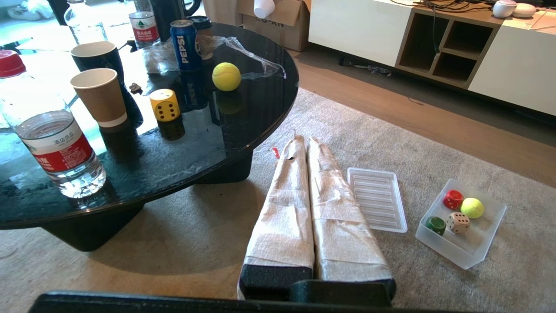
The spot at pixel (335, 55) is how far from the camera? Approximately 195.9 centimeters.
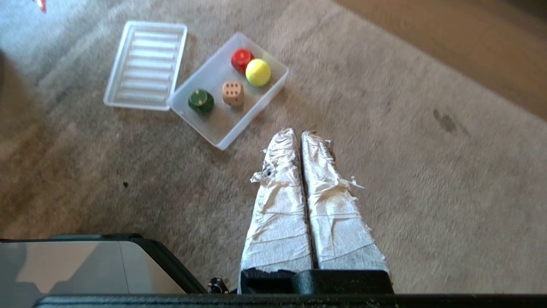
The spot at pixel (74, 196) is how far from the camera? Approximately 70.0 centimeters.
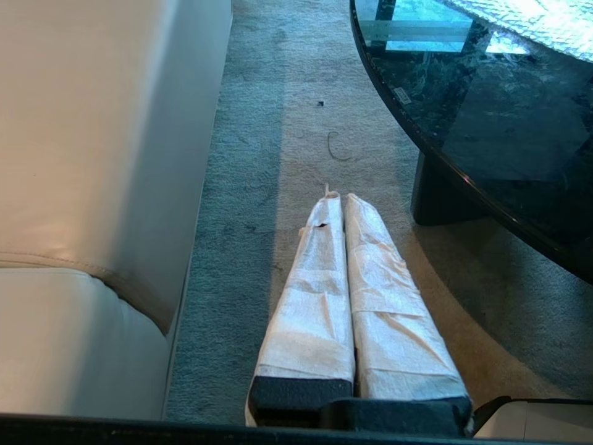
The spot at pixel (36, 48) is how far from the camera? Approximately 48.9 centimeters.
